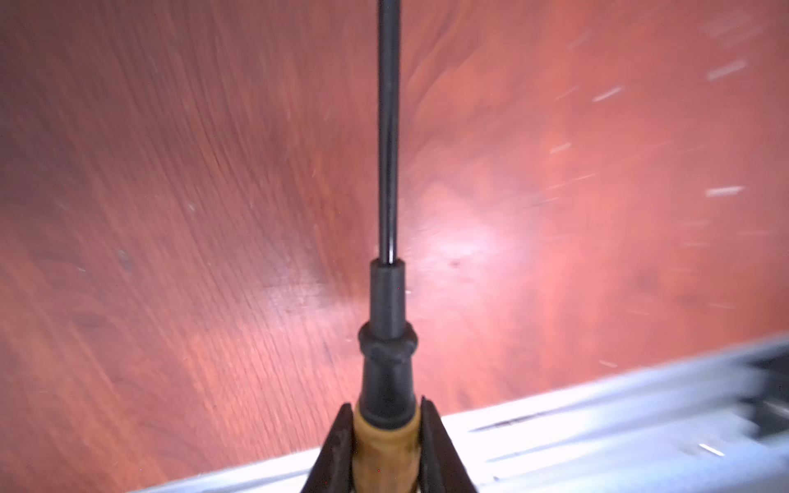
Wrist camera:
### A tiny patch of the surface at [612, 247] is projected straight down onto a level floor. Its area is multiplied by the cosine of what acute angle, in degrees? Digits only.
0

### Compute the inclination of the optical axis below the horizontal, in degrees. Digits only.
70

